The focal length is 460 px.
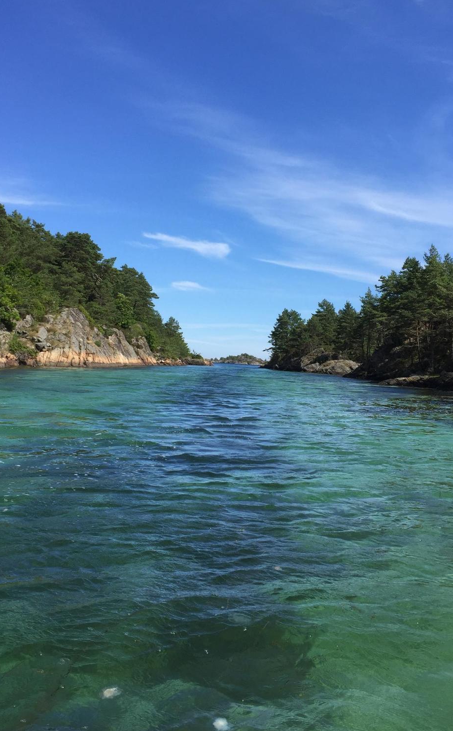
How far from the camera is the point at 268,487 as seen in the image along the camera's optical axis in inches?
355

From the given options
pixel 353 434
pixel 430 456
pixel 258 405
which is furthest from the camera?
pixel 258 405

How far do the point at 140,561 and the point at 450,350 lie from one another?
198ft

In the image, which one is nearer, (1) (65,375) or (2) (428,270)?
(1) (65,375)

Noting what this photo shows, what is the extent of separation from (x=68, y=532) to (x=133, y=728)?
3538mm

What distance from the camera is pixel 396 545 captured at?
20.8 ft

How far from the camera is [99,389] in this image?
3007 cm

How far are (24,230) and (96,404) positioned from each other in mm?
56411

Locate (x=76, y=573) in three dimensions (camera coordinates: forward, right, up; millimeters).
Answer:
(5093, -1607, -2232)

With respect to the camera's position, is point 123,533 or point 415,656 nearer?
point 415,656

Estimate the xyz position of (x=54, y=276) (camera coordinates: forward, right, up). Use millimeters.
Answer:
(67569, -24910, 12902)

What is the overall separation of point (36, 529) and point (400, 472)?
7.92 metres

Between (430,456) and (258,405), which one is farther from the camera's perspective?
(258,405)

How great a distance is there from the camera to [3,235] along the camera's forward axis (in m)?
59.7

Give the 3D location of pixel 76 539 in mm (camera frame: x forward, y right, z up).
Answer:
(6056, -1916, -2225)

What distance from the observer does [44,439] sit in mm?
12644

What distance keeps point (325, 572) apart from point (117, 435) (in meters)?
9.75

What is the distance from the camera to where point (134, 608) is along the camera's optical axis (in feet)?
14.5

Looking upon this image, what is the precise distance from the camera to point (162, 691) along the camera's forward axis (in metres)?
3.41

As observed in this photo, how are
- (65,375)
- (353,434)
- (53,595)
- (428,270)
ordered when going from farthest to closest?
1. (428,270)
2. (65,375)
3. (353,434)
4. (53,595)

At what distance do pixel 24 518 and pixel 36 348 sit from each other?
5167 centimetres

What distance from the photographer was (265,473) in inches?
398

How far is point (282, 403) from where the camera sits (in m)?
28.1
